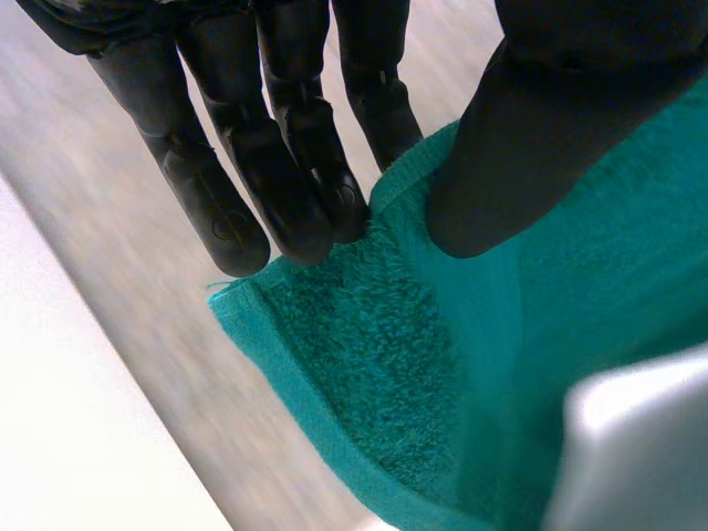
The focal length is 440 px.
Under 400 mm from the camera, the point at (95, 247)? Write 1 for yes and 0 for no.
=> 0
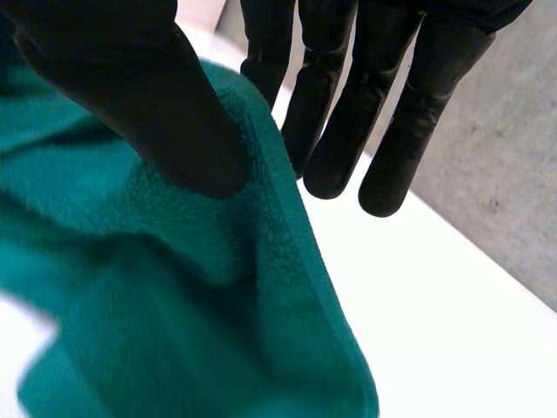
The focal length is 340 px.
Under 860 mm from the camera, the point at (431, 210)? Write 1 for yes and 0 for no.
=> 1
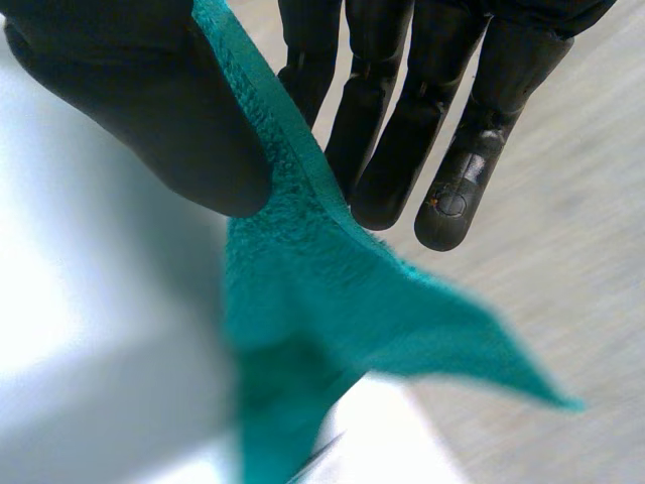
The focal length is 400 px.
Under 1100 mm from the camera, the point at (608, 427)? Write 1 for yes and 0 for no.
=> 1
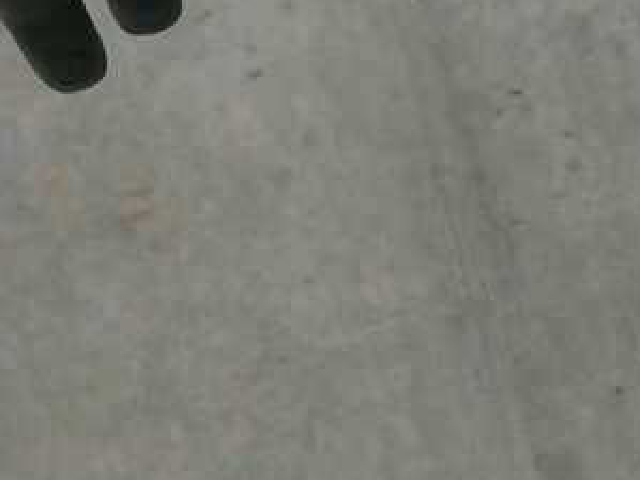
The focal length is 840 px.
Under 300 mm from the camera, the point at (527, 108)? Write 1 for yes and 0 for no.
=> 0
